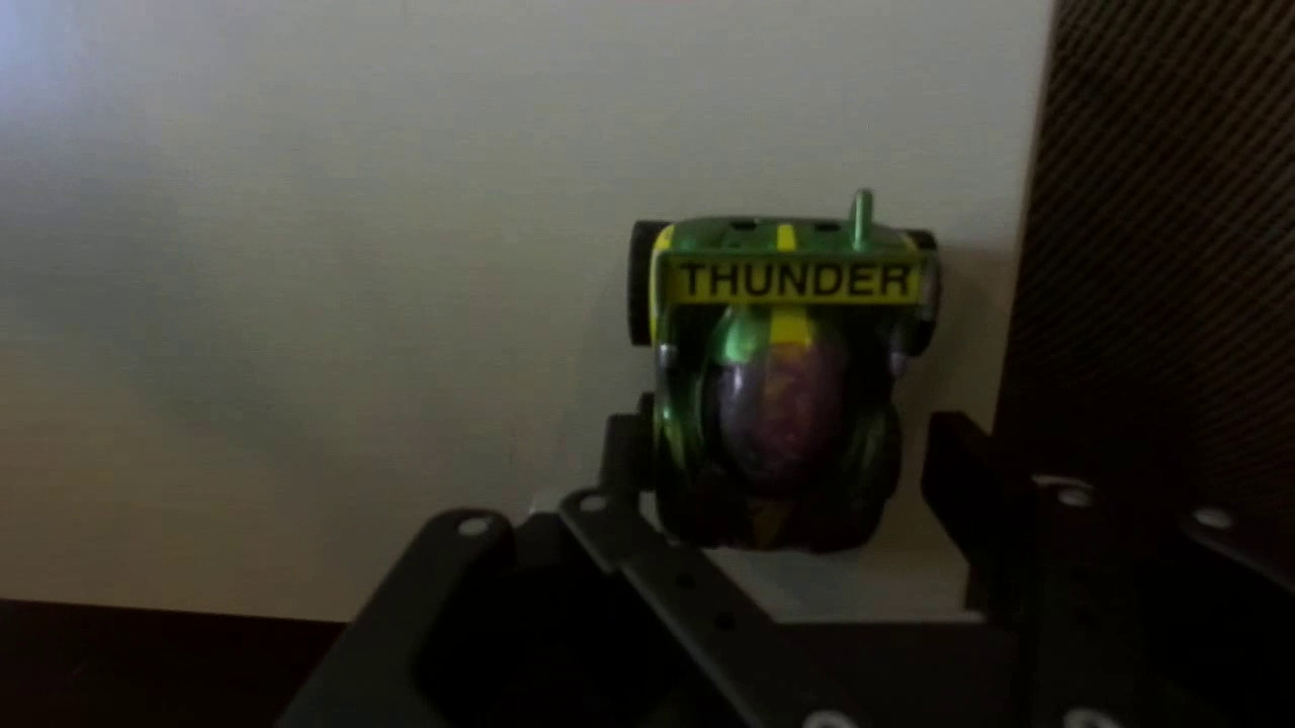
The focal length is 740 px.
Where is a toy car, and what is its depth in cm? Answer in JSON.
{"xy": [784, 304], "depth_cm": 13.3}
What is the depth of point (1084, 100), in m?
0.239
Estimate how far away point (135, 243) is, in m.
0.194
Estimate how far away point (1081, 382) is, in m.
0.285
